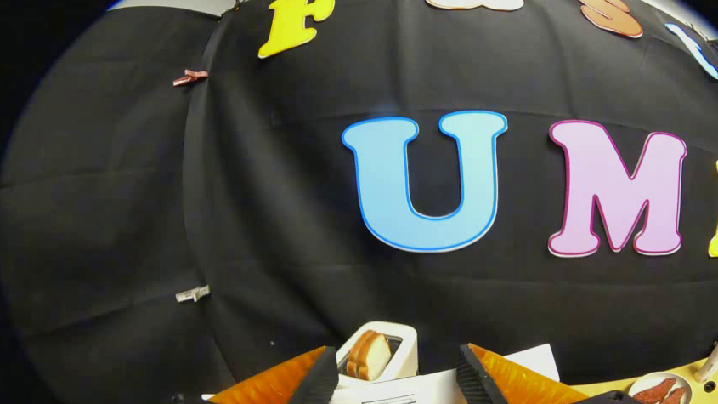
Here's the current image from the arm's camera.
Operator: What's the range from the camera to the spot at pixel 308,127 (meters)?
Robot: Somewhere near 0.584m.
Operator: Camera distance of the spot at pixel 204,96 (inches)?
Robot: Somewhere near 27.0in.
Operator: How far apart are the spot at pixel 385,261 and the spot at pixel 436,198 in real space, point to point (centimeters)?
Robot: Around 18.0cm, point to point.
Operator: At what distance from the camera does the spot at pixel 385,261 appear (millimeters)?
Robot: 539mm, roughly.
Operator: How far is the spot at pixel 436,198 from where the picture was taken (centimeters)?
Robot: Approximately 48.4cm.
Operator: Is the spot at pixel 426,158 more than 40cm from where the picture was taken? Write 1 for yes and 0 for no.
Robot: 1
